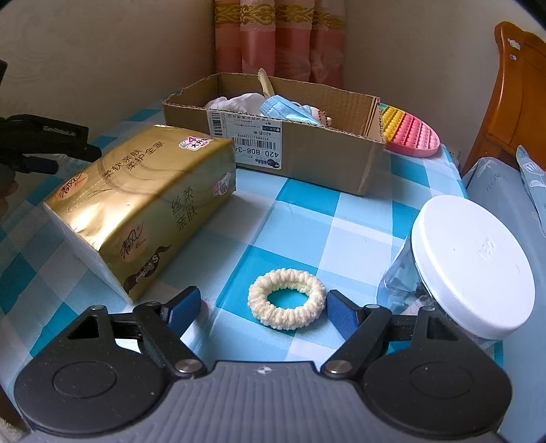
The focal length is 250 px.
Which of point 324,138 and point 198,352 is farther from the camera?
point 324,138

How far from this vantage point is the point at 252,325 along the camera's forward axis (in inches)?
5.77

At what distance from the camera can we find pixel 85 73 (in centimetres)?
25.0

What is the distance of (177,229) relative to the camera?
166 millimetres

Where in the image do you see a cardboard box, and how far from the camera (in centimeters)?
(307, 150), 21.7 centimeters

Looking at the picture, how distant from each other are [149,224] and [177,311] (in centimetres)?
5.9

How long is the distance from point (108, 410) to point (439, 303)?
0.414 ft

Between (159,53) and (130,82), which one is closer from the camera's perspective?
(130,82)

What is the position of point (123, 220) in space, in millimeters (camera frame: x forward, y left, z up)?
(122, 77, 7)

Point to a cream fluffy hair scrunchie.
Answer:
[286,298]

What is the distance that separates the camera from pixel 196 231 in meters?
0.195

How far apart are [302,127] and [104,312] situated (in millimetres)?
195

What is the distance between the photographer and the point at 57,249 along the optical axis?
0.177 meters

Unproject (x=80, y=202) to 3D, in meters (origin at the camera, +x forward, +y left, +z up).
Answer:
(0.130, 0.118, 0.020)

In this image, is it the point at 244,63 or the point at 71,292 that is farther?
the point at 244,63

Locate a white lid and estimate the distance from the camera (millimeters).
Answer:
(471, 269), 94 millimeters

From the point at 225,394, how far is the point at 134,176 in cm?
14.6

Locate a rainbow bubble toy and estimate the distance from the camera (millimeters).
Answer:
(410, 133), 341 millimeters

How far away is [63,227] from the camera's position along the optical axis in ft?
0.422

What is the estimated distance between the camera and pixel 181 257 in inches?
7.03

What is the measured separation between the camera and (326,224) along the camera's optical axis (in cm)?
20.8

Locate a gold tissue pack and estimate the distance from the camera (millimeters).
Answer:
(143,201), 132 millimeters
